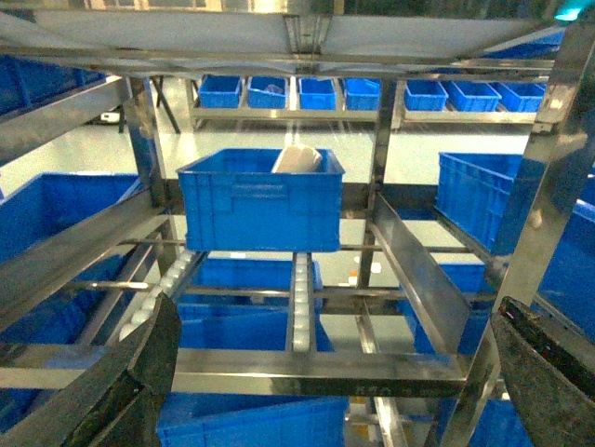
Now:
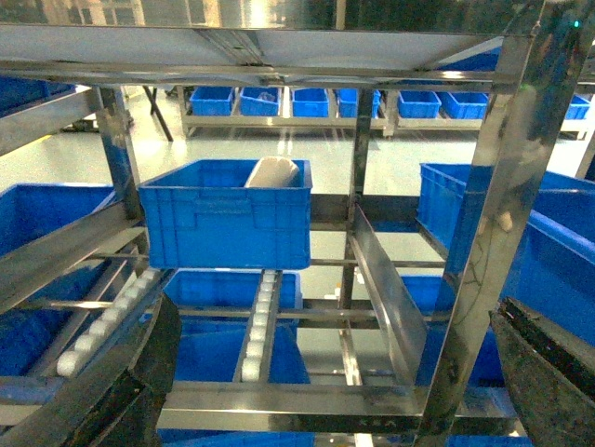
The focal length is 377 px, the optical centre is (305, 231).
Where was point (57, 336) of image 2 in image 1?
[92, 316]
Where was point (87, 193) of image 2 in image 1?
[111, 182]
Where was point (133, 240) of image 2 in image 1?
[158, 227]
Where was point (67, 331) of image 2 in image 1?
[101, 311]
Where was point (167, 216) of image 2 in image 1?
[205, 200]
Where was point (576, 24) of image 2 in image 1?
out of view
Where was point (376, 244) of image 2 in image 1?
[403, 229]
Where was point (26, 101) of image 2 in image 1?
[62, 89]
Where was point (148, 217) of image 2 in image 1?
[187, 201]
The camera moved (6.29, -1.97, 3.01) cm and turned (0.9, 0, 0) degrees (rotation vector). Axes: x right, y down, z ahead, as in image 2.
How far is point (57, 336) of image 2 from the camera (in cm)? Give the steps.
Same point in image 1: (92, 316)
Lens distortion: small
With the camera's turn undone = (92, 316) rotated by (-0.9, 0, 0) degrees = (91, 322)
Parallax in x = 91 - 57 = 34 px
Pixels from centre = 91 - 305 = -214 px
Depth = (focal length × move right - pixels from centre × move ahead) / parallax = (377 × 6.29 - (-214) × 3.01) / 34 = (2371.33 - (-644.14)) / 34 = 3015.47 / 34 = 88.7 cm
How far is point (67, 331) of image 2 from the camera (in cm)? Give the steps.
Same point in image 1: (101, 311)
Lens distortion: small
With the camera's turn undone = (101, 311) rotated by (-0.9, 0, 0) degrees = (100, 317)
Parallax in x = 100 - 67 = 33 px
Pixels from centre = 100 - 305 = -205 px
Depth = (focal length × move right - pixels from centre × move ahead) / parallax = (377 × 6.29 - (-205) × 3.01) / 33 = (2371.33 - (-617.05)) / 33 = 2988.38 / 33 = 90.6 cm
